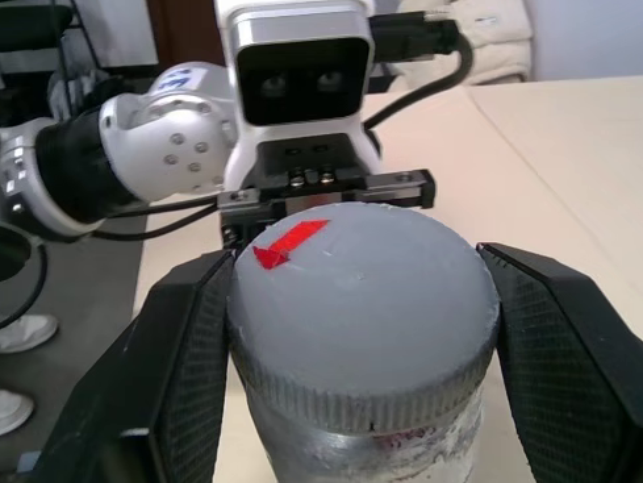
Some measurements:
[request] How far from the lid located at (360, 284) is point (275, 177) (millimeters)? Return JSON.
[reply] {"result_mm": 97}
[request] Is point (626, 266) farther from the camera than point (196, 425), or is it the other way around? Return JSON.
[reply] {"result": "point (626, 266)"}
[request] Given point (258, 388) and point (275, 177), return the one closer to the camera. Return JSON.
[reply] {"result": "point (258, 388)"}
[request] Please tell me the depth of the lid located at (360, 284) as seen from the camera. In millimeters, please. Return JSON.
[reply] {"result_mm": 89}
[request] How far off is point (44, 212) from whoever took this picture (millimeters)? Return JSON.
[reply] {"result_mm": 265}
